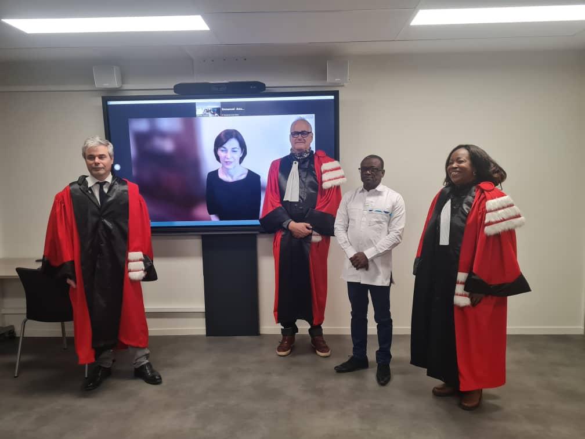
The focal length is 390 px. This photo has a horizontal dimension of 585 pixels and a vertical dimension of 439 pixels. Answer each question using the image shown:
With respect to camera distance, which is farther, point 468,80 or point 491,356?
point 468,80

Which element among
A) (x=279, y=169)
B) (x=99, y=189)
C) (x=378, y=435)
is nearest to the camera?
(x=378, y=435)

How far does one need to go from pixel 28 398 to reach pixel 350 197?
2.67m

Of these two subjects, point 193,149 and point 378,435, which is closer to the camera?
point 378,435

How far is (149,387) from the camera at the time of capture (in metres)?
2.84

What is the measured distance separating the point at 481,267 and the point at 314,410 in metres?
1.36

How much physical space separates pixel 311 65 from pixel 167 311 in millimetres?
2678

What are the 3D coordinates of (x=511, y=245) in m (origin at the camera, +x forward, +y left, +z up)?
(2.32, -1.29, -0.16)

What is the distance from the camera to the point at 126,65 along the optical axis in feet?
11.9

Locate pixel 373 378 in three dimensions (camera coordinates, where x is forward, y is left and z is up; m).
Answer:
(2.87, -0.59, -1.16)

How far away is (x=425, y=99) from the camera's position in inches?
141

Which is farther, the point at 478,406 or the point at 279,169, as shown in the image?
the point at 279,169

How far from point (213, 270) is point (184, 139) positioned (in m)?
1.24

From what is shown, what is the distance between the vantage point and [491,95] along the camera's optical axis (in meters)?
3.55

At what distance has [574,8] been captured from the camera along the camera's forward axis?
262 centimetres

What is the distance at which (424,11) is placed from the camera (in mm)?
2613

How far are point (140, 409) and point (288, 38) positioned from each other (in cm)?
286

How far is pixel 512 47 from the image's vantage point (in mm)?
3398

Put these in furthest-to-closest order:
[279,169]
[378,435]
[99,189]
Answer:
[279,169], [99,189], [378,435]

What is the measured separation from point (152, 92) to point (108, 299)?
1956 mm

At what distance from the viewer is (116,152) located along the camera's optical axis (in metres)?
3.61

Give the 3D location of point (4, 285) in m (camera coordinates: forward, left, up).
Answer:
(3.88, 2.83, -0.65)

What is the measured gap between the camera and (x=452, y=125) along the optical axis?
3.59 meters
